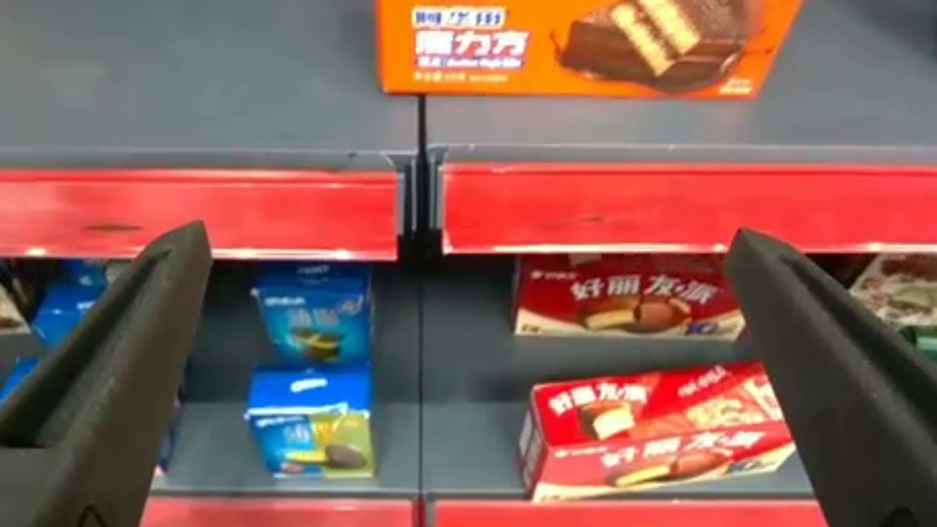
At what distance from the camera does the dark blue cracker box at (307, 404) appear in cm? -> 52.8 cm.
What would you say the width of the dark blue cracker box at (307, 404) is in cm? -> 9.5 cm.
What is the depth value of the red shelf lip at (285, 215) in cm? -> 29.2 cm.
